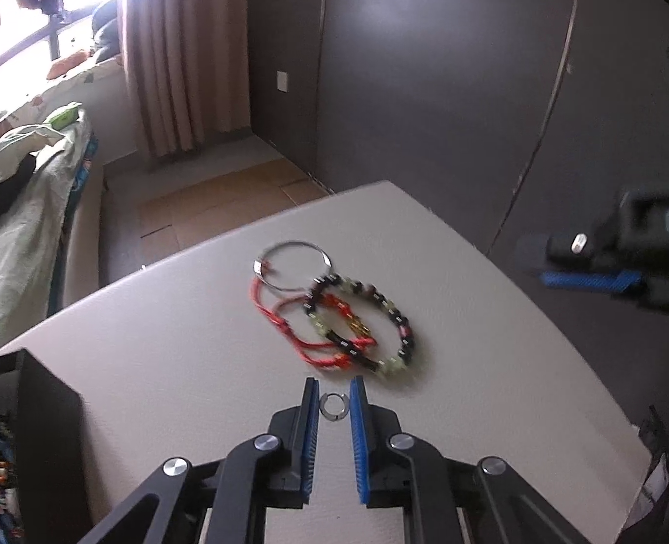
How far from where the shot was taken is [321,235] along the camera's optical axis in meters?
0.24

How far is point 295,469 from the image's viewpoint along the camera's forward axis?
6.0 cm

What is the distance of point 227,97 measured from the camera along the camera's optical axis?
4.186ft

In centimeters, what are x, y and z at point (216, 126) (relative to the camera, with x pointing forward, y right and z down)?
(136.2, -60.9, -77.5)

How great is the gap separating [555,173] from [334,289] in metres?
0.48

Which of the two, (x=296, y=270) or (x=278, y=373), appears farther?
(x=296, y=270)

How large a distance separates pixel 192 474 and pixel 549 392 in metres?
0.20

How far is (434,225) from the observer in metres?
0.26

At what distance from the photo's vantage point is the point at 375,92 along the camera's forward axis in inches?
28.02

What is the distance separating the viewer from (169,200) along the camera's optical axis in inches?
42.18

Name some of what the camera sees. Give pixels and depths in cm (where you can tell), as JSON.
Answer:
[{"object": "table", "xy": [187, 345], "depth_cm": 16.4}, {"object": "thin silver bangle", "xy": [293, 266]}, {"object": "red cord bracelet", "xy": [285, 325]}]

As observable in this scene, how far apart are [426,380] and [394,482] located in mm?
110

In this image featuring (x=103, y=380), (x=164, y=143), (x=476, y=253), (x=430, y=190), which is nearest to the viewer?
(x=103, y=380)

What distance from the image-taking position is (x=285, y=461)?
63 millimetres

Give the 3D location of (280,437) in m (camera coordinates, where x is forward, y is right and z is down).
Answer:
(0.071, -0.015, 0.044)

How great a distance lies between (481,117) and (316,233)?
491mm

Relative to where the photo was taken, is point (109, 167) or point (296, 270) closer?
point (296, 270)

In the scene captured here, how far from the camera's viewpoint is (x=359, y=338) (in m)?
0.17
